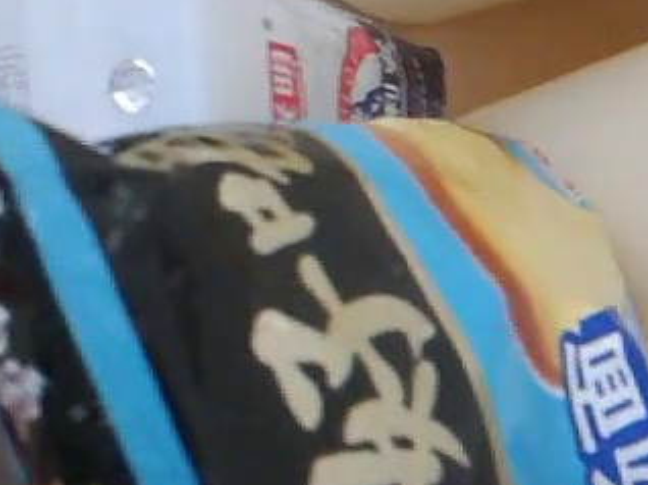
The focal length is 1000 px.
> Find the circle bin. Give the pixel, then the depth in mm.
I can't see the circle bin here.
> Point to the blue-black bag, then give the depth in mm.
(335, 418), 90mm
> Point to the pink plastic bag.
I don't see the pink plastic bag anywhere in the frame.
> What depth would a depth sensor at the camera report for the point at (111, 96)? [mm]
Its depth is about 150mm.
